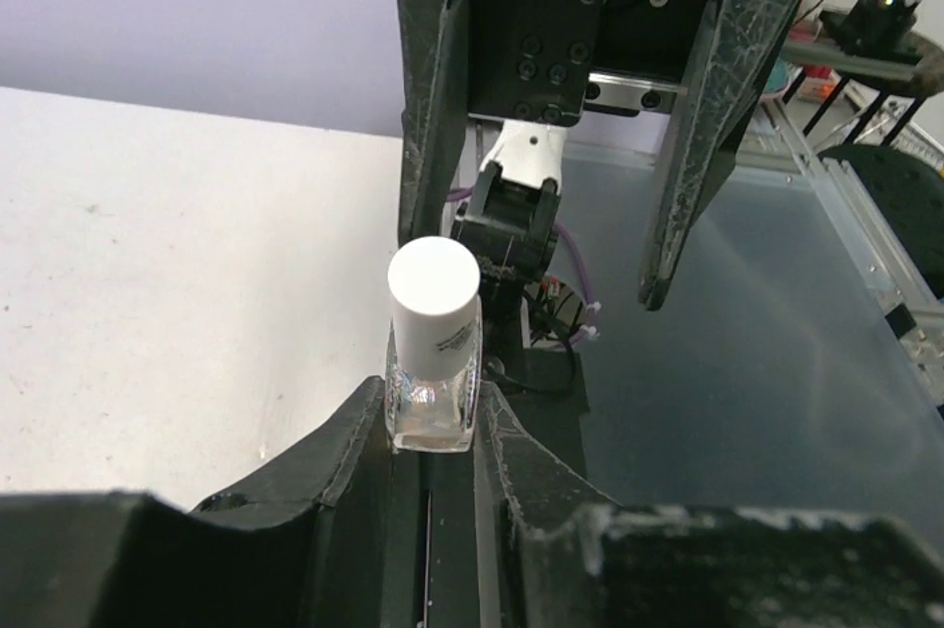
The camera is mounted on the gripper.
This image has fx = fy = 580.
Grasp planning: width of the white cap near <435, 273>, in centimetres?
about 1.4 cm
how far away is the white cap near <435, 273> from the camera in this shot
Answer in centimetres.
about 9.6 cm
